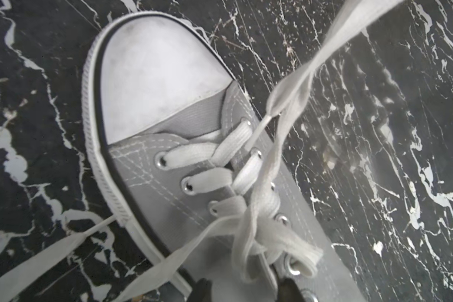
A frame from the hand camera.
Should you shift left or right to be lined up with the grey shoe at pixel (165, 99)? Left.
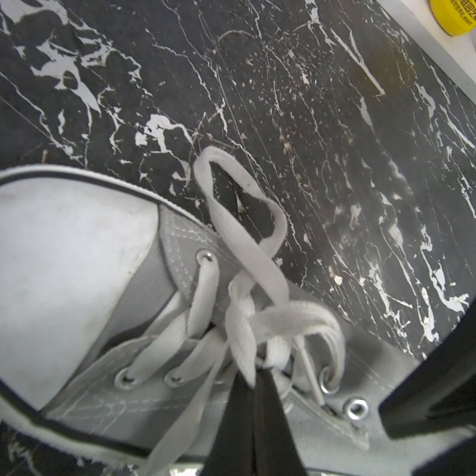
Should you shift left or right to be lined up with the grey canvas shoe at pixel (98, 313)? Left.
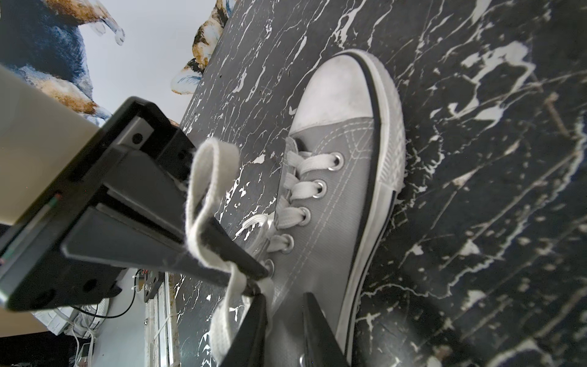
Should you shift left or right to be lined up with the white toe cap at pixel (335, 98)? Right.
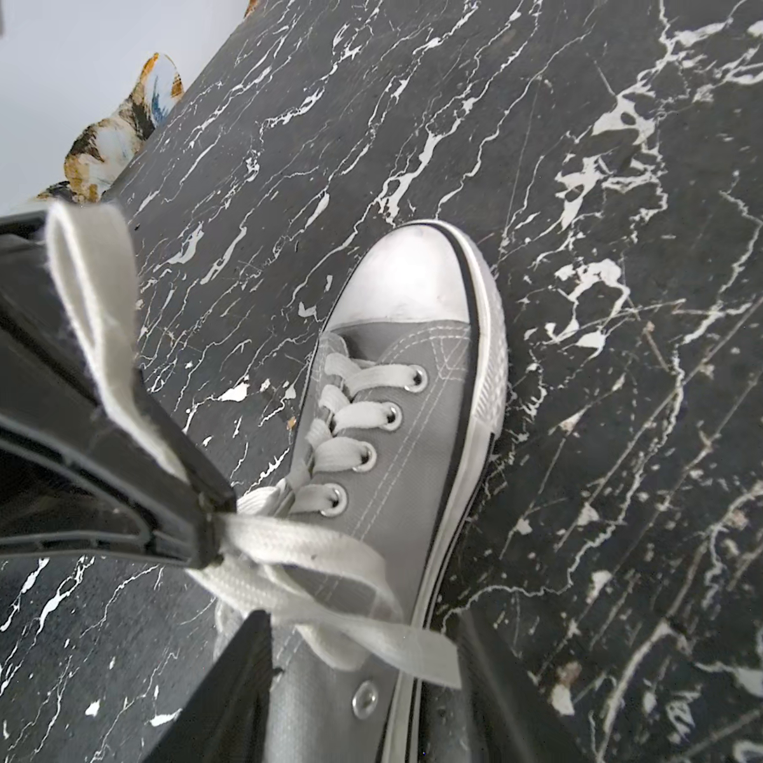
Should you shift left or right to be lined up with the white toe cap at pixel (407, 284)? Right.
